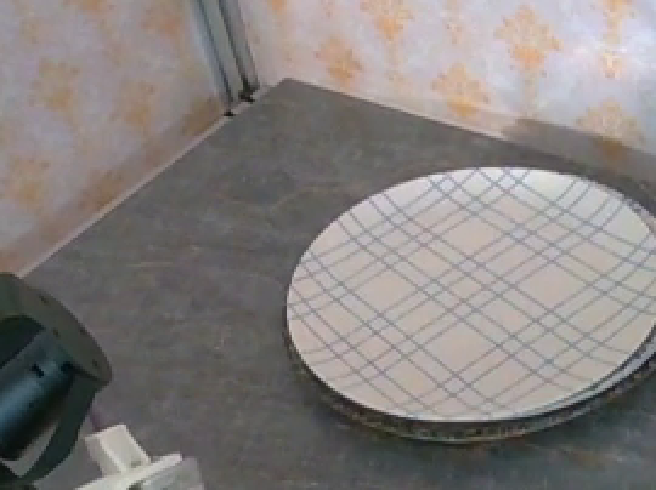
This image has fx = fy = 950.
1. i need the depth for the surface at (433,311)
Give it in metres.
Approximately 0.659 m
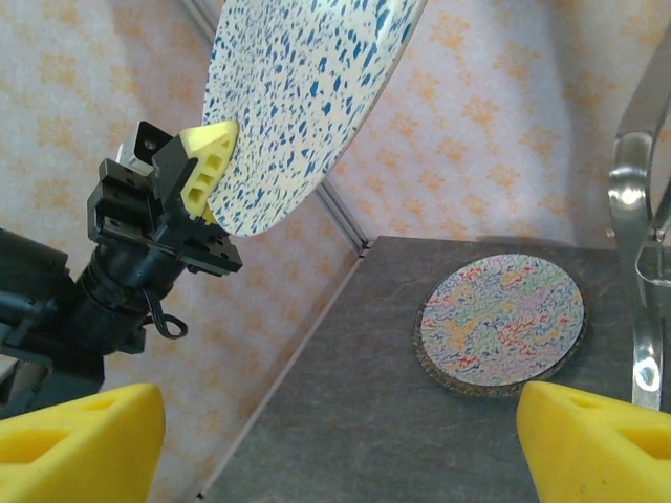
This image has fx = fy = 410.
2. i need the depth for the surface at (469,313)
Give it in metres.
Approximately 0.686 m
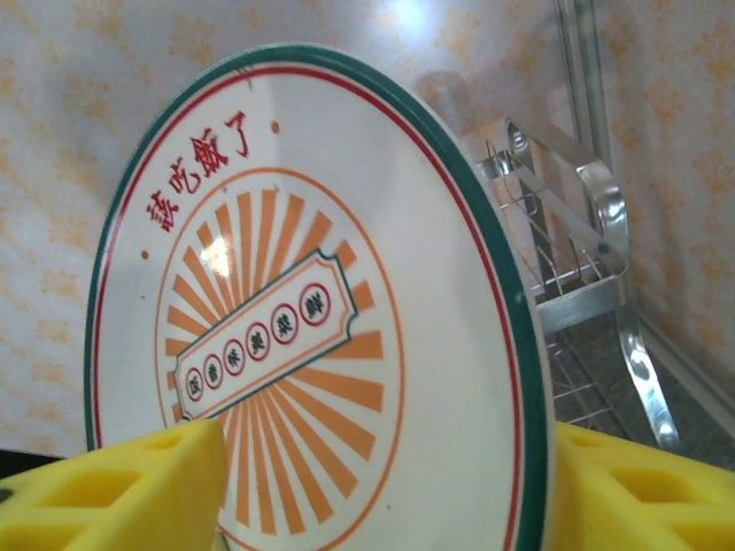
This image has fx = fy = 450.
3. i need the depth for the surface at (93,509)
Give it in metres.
Approximately 0.060 m
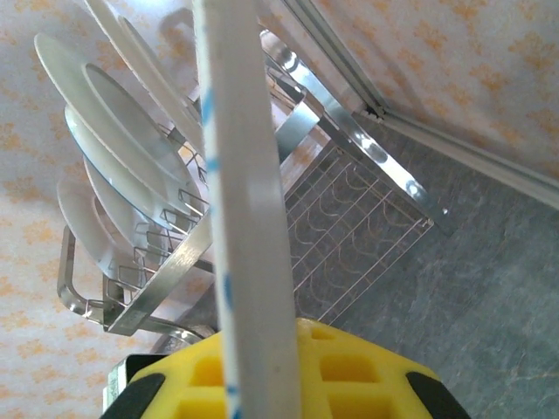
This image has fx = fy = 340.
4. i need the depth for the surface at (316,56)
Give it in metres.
Approximately 0.708 m
